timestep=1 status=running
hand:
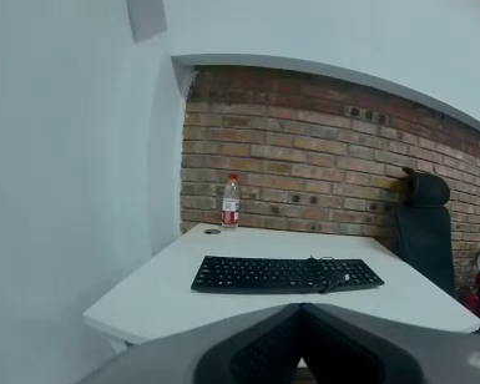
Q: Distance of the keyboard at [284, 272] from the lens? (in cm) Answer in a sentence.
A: The camera depth at the keyboard at [284, 272] is 39.9 centimeters.
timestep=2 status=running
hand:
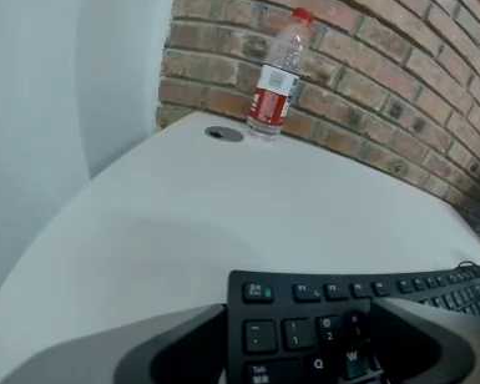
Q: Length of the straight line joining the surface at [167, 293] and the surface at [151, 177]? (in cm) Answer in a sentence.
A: The direct distance between the surface at [167, 293] and the surface at [151, 177] works out to 12.7 centimeters.
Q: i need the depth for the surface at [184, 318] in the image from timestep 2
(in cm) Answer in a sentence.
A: The surface at [184, 318] in the image from timestep 2 has a depth from the camera of 7.5 centimeters.
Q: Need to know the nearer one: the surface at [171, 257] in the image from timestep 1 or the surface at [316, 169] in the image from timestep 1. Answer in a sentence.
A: Measured from the camera, the closer of the surface at [171, 257] in the image from timestep 1 and the surface at [316, 169] in the image from timestep 1 is the surface at [171, 257] in the image from timestep 1.
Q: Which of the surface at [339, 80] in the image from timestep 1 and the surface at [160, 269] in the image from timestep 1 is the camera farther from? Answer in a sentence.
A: Checking the surface at [339, 80] in the image from timestep 1 against the surface at [160, 269] in the image from timestep 1, the farther from the camera turns out to be the surface at [339, 80] in the image from timestep 1.
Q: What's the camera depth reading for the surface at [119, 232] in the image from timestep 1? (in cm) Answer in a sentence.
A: The camera depth at the surface at [119, 232] in the image from timestep 1 is 68.2 centimeters.
